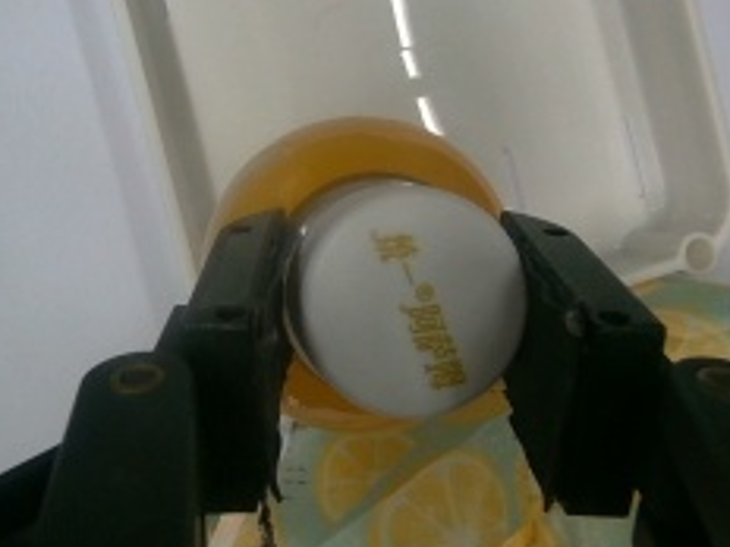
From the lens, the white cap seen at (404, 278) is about 9cm away.
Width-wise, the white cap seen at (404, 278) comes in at 3cm.
